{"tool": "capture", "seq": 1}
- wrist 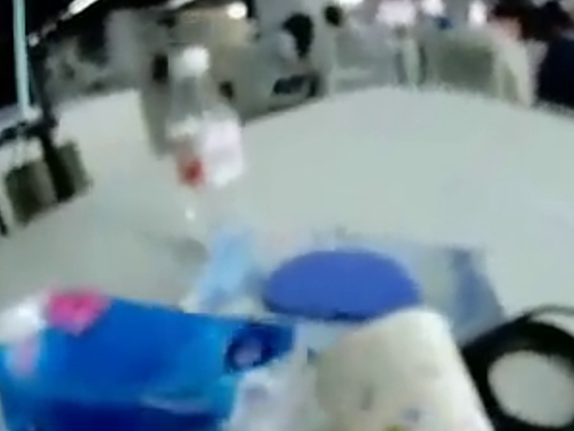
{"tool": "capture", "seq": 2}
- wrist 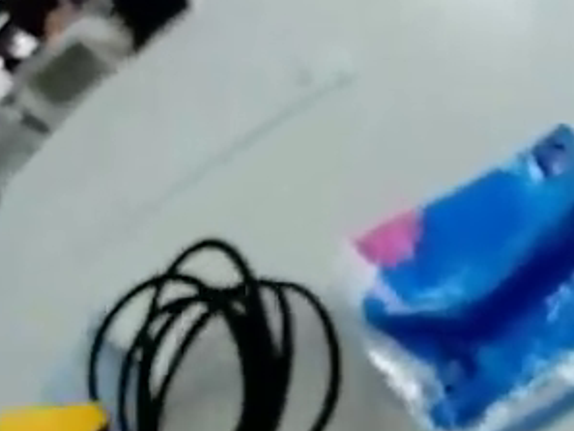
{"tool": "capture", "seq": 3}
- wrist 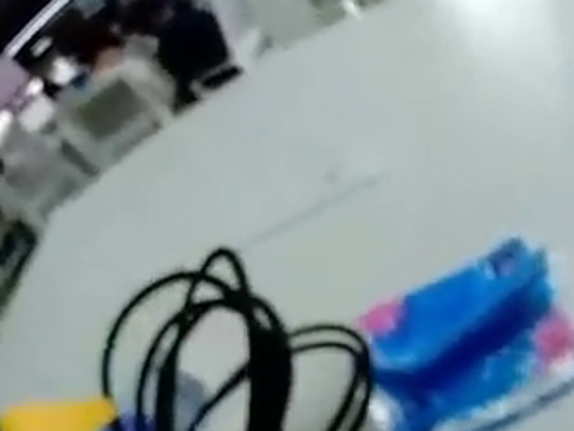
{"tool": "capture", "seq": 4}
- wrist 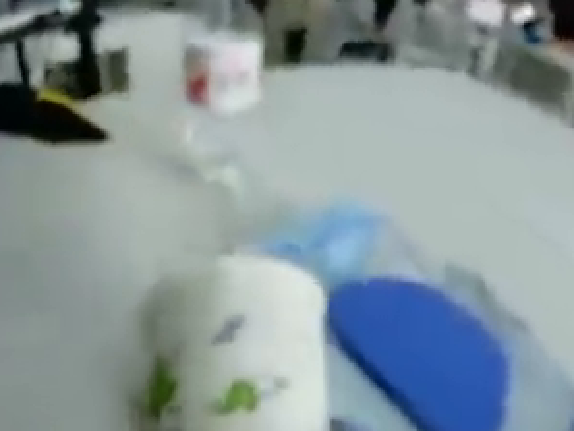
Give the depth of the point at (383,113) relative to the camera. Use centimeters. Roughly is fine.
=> 54 cm
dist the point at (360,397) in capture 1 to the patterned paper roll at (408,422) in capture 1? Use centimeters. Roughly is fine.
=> 2 cm
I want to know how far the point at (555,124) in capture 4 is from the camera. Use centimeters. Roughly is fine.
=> 72 cm
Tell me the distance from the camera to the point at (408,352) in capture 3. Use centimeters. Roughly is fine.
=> 21 cm
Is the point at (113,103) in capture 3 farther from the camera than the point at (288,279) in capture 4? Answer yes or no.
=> yes
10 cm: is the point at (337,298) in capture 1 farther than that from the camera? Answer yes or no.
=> yes
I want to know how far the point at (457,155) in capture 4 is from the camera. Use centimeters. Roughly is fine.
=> 44 cm
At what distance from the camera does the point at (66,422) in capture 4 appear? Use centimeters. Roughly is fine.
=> 14 cm
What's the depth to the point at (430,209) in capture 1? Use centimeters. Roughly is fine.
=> 40 cm
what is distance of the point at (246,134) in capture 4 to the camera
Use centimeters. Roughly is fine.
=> 42 cm
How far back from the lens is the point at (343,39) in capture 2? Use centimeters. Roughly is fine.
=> 35 cm
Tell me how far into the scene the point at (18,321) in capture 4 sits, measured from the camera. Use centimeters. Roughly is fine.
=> 19 cm
